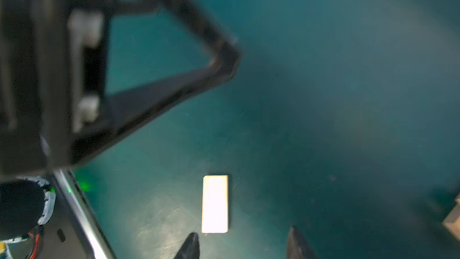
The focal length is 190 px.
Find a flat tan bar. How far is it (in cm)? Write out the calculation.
Position in the image: (215, 204)
Edge pixels: (202, 203), (229, 204)
Size in pixels = √((229 - 202)² + (204 - 203)²) = 27 px
Actual size ≈ 3.2 cm
Depth = focal length · actual size / size in pixels = 190 · 3.2 / 27 = 22.5 cm
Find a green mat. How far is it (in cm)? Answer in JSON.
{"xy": [345, 121], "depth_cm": 27.4}
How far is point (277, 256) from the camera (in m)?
0.227
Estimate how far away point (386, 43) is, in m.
0.311
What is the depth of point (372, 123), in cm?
27.2
